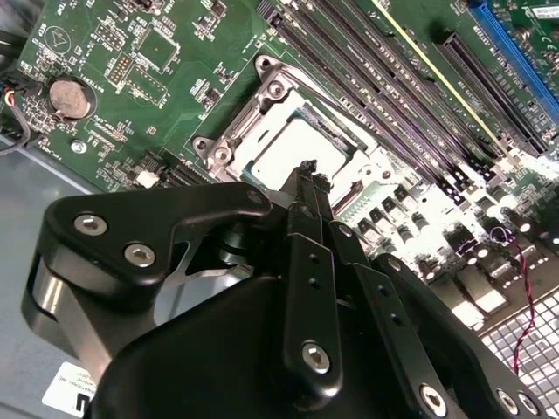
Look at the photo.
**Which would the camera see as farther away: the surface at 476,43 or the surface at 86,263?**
The surface at 476,43, by depth.

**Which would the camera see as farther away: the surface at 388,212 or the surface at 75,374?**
The surface at 388,212, by depth.

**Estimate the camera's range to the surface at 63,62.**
I'd say 6.8 inches.

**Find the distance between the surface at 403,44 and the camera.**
I'd say 6.6 inches.

